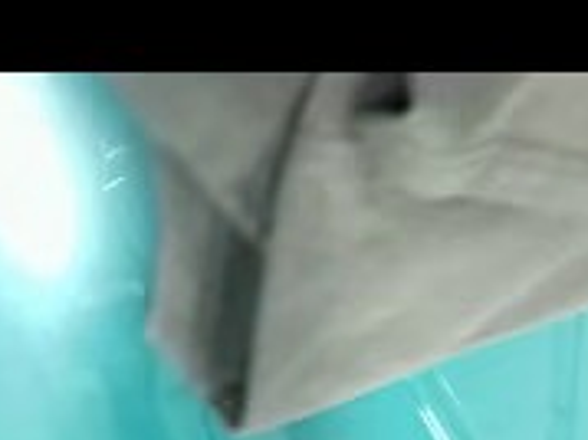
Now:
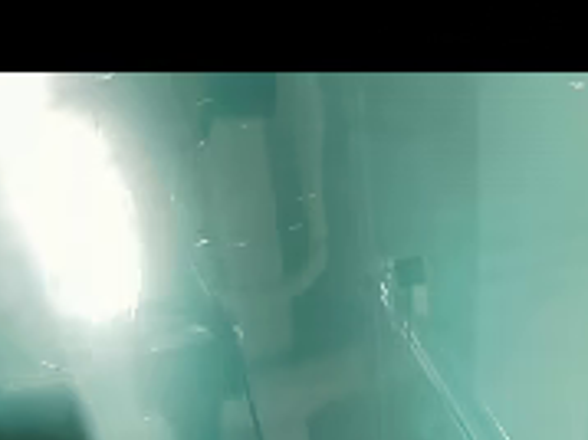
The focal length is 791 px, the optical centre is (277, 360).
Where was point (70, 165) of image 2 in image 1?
out of view
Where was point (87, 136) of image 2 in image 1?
out of view
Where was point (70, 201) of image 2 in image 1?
out of view
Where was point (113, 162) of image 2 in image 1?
out of view
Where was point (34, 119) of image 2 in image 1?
out of view
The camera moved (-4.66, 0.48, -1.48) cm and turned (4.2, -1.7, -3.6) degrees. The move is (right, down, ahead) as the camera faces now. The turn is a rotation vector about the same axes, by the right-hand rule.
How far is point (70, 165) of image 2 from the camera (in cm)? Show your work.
Same point in image 1: out of view, so can't triangulate
Depth: about 26.6 cm
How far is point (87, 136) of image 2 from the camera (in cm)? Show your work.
Same point in image 1: out of view, so can't triangulate
Depth: about 26.1 cm
